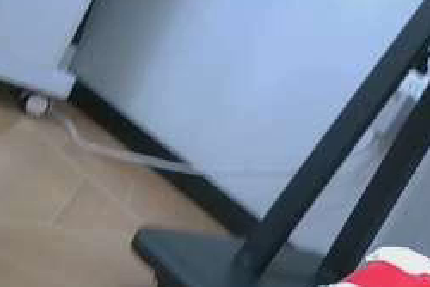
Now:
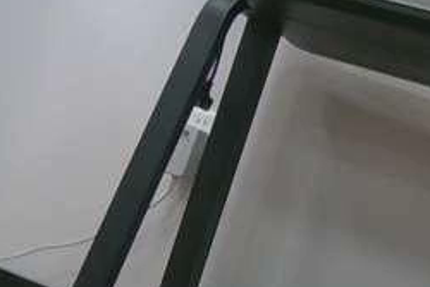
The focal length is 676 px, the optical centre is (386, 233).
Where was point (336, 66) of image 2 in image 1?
out of view
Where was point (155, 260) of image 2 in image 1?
[342, 206]
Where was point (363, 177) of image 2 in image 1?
out of view
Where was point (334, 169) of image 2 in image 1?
out of view
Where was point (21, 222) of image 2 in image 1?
[238, 145]
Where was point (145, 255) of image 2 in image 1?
[334, 199]
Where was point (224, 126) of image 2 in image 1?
out of view
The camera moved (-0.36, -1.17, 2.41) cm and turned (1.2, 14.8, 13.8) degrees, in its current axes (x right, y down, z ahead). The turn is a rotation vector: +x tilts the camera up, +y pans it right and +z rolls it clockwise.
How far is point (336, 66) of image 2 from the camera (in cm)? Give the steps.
In image 1: out of view, so can't triangulate
Depth ≈ 106.7 cm
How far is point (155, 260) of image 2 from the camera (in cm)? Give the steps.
In image 1: (342, 206)
Lens distortion: small
Corrected for the turn = (342, 206) rotated by (-1.2, -14.8, -13.8) degrees = (157, 253)
Shift in y = 253 - 260 = -7 px, too small to triangulate
Depth ≈ 111.3 cm
